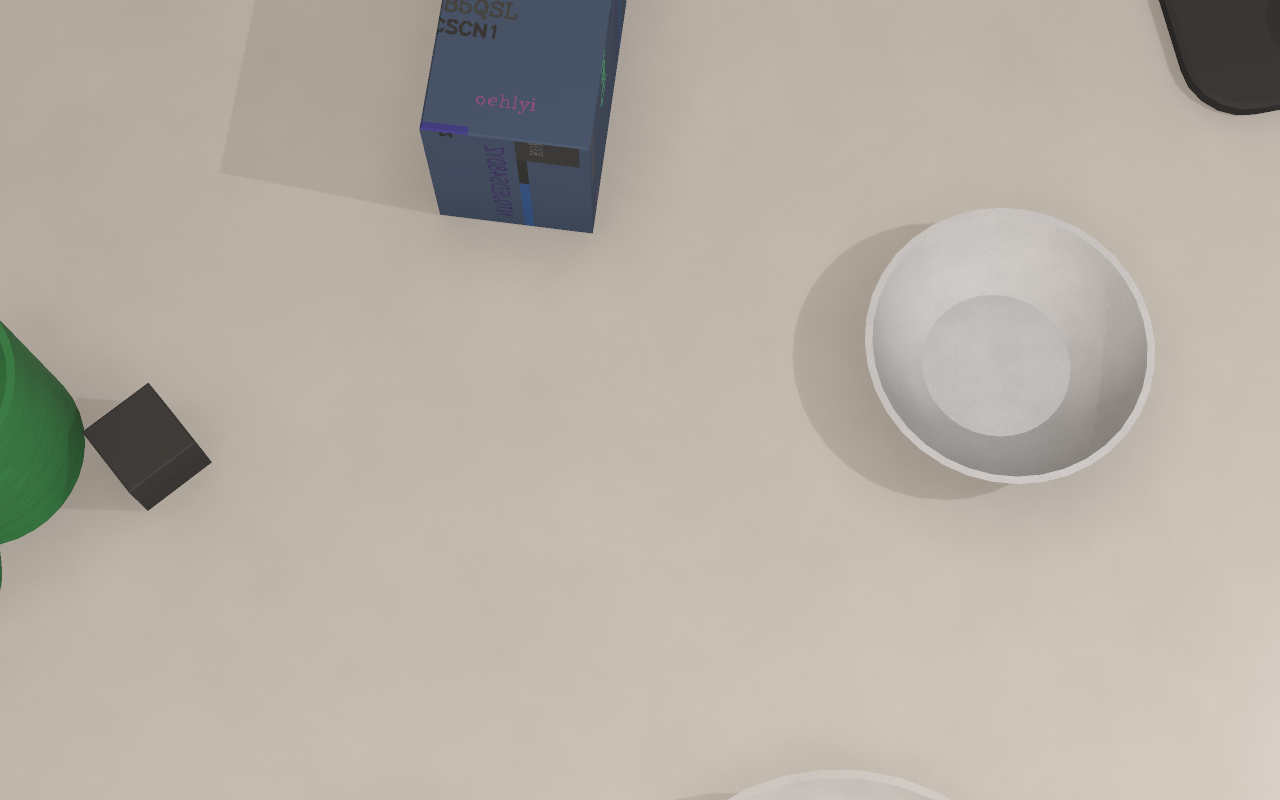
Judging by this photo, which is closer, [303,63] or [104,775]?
[104,775]

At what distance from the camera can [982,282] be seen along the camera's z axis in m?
0.794

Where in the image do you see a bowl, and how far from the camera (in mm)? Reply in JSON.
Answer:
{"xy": [1010, 345], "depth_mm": 790}

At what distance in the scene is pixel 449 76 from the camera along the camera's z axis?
0.731 m

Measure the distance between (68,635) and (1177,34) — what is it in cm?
52.6

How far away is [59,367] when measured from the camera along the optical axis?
0.788 m

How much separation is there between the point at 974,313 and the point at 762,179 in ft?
0.348

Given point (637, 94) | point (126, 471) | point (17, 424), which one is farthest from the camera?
point (637, 94)

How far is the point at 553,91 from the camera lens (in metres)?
0.729

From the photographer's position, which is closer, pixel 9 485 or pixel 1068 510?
pixel 9 485

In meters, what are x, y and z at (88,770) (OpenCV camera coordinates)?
(-0.214, 0.144, 0.742)

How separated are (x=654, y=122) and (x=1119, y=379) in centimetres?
22.3

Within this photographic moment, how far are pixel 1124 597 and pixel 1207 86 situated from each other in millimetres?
224

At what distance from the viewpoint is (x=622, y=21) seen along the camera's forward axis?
0.826m

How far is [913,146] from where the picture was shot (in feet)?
2.688

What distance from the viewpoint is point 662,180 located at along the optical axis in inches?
32.04

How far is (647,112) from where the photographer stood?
82.3 centimetres

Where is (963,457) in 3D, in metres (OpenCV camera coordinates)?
(0.128, 0.023, 0.761)
